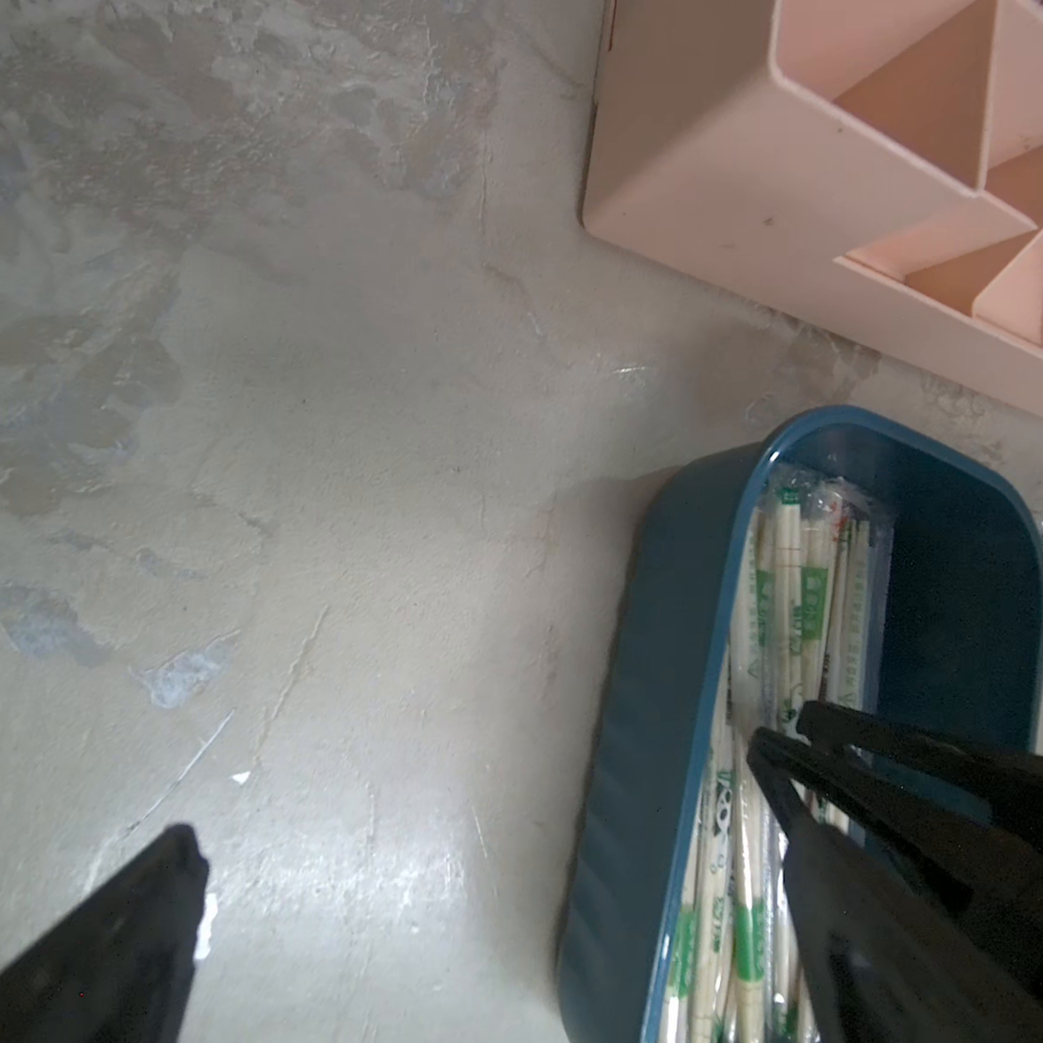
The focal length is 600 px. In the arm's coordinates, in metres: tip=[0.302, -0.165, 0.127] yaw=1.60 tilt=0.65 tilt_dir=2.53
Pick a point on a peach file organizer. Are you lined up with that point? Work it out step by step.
Peach file organizer: at (902, 168)
Spot straight below the gripper: (367, 695)
Gap right in the image ≈ 0.122 m
Gap up in the image ≈ 0.140 m
Image right, in the arm's axes = (cos(yaw), sin(yaw)) = (cos(1.60), sin(1.60)) = (-0.029, 1.000)
Image up, in the arm's axes = (-sin(yaw), cos(yaw)) = (-1.000, -0.029)
Move = gap right * image right + gap up * image up = 0.122 * (-0.029, 1.000) + 0.140 * (-1.000, -0.029) = (-0.144, 0.118) m
Target = tip + move = (0.302, -0.165) + (-0.144, 0.118) = (0.158, -0.047) m
Length of the move = sqrt((-0.144)^2 + 0.118^2) = 0.186 m
Lined up (within 0.02 m)? 0.186 >= 0.02, so no
